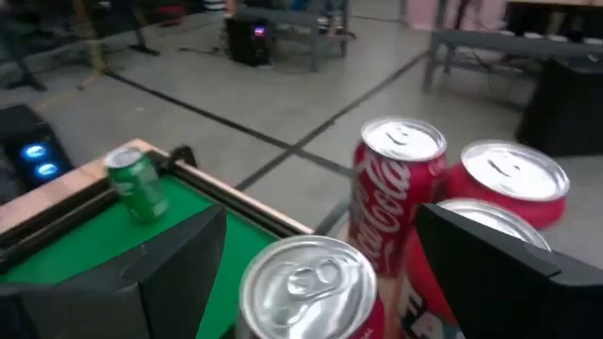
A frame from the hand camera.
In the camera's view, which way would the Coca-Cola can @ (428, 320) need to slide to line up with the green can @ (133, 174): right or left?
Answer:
left
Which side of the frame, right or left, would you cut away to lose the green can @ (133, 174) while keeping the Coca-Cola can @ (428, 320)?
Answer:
left
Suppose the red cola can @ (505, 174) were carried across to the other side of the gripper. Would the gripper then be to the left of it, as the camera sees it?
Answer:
no
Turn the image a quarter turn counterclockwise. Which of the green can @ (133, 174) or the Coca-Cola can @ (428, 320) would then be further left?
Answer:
the green can
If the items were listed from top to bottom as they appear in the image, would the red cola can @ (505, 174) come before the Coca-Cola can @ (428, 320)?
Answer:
yes
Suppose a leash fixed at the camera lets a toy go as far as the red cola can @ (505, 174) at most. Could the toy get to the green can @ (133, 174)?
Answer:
no
